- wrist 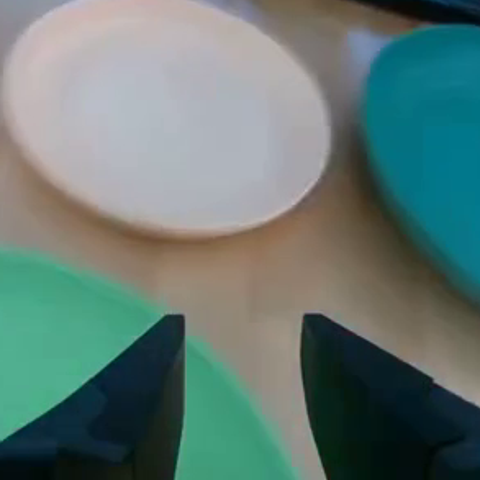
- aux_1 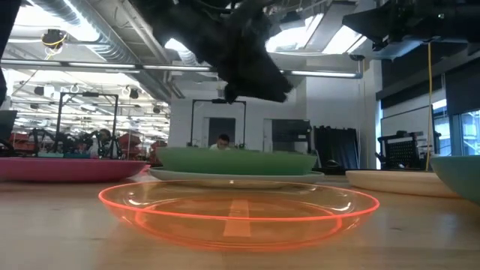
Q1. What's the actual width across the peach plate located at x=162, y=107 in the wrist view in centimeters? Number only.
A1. 17.9

